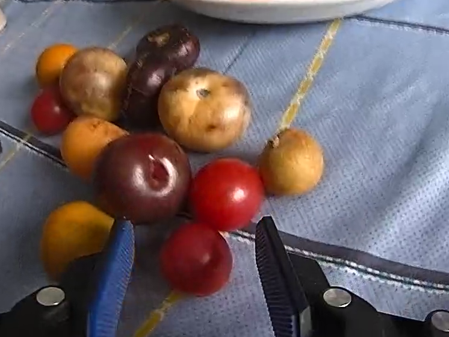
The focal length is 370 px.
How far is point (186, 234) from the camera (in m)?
0.130
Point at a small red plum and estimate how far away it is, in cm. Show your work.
Position in the image: (197, 257)
Edge pixels: (161, 252), (232, 268)
Size in pixels = sqrt((232 - 161)**2 + (268 - 252)**2) = 73 px
True size ~ 2.6 cm
Depth = focal length * true size / size in pixels = 370 * 2.6 / 73 = 13.2 cm
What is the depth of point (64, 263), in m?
0.127
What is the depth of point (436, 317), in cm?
6.4
